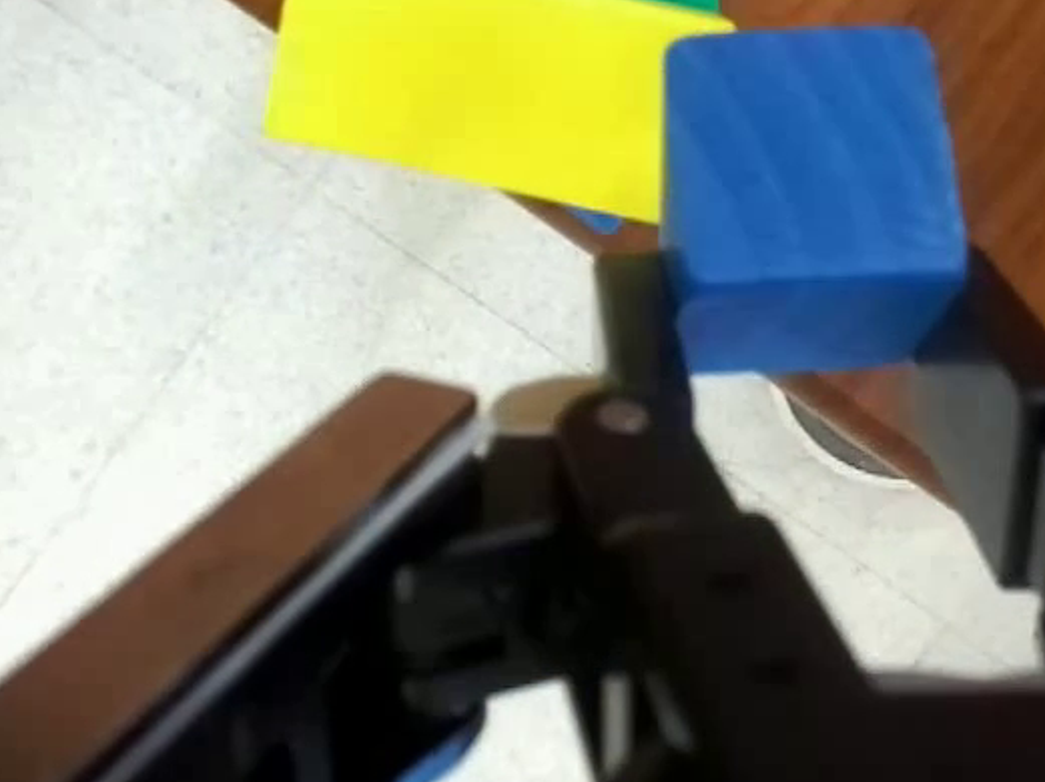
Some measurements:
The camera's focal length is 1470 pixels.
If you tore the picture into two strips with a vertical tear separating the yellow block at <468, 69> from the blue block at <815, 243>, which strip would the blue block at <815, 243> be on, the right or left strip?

right

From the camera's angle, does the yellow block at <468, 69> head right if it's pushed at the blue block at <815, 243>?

yes

